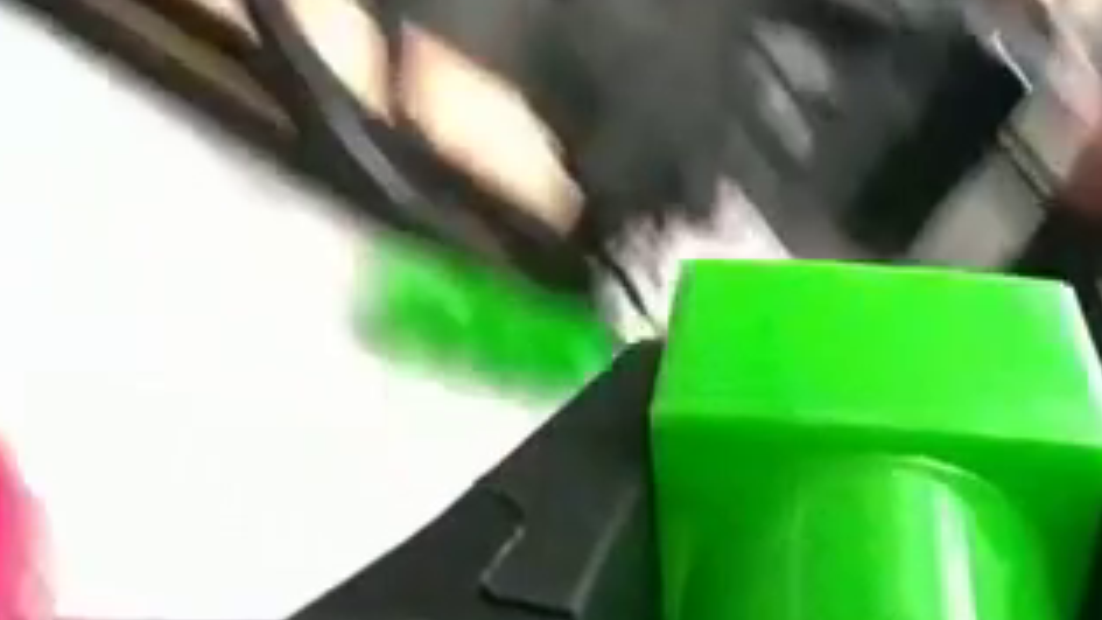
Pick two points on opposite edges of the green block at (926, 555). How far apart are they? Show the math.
Actual span ≈ 3.0 cm
Opposite edges: (662, 555), (1093, 555)
Span in the image = 1093 − 662 = 431 px
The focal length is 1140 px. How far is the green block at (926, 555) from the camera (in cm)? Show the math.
Depth = focal length × actual span ÷ span in the image = 1140 × 3.0 ÷ 431 = 7.9 cm
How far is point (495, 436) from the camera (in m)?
0.55
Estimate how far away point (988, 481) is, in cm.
7.8
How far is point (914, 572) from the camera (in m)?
0.07
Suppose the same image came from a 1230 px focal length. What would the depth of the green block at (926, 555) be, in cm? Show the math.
Depth = focal length × actual span ÷ span in the image = 1230 × 3.0 ÷ 431 = 8.6 cm
